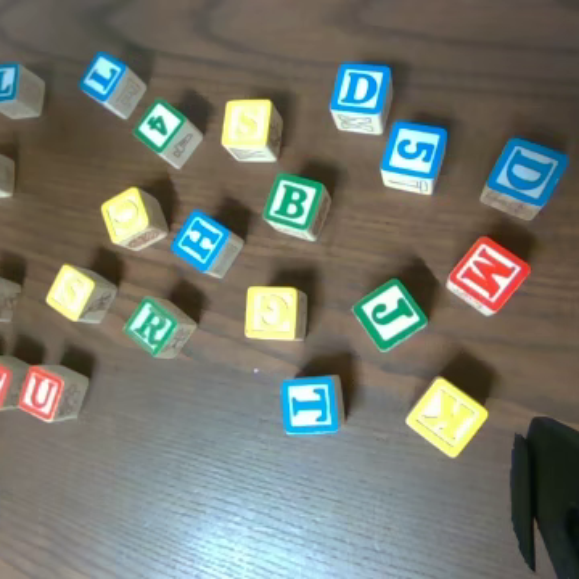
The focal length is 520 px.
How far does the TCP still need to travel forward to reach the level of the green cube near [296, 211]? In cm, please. Roughly 22.7 centimeters.
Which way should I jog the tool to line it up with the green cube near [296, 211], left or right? Right.
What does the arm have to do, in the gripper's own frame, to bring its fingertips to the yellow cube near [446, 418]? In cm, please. 10.5 centimeters to the right / 10.1 centimeters down / 14.4 centimeters forward.
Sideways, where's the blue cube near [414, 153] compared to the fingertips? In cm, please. 9.5 centimeters to the right.
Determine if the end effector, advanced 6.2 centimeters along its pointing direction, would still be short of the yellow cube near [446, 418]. Yes.
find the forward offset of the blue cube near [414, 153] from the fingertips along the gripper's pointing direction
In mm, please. Roughly 223 millimeters.
